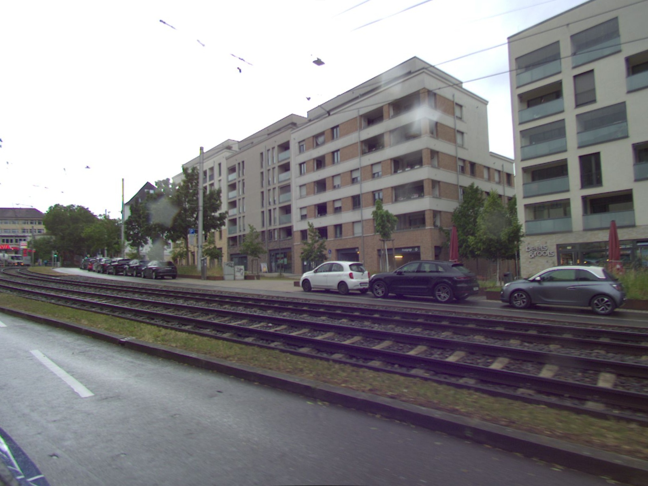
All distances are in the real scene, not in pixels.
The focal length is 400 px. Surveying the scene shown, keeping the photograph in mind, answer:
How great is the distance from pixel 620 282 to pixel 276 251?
47.8 meters

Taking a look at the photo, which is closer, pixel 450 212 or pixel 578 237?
pixel 578 237

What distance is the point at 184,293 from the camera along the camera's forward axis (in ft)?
56.6

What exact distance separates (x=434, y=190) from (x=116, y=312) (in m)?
34.1

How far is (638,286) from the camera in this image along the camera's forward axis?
1424 centimetres

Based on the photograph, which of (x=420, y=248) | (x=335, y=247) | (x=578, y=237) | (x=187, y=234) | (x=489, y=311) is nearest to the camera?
(x=489, y=311)

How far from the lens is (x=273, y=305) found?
13430mm

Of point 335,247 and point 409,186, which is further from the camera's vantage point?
point 335,247

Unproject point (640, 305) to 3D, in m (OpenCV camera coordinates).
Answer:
(10.58, 2.05, 13.56)

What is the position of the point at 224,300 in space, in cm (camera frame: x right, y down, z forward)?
(-373, 210, 1515)

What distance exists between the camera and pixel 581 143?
28.4m

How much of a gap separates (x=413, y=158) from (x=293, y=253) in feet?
67.2

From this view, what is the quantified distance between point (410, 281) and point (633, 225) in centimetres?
1952

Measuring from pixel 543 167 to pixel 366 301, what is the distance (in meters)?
24.5

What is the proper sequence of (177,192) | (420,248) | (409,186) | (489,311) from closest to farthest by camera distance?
(489,311) → (177,192) → (420,248) → (409,186)

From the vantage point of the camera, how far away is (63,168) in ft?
84.6

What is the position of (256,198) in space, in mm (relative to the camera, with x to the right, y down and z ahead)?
(-10215, -6509, 60873)

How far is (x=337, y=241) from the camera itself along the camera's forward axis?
154 ft

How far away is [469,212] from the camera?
36238mm

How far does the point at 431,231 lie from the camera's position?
37641 millimetres

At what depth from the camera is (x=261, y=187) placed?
60.1m

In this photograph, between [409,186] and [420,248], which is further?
[409,186]

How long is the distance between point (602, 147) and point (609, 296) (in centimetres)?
2007
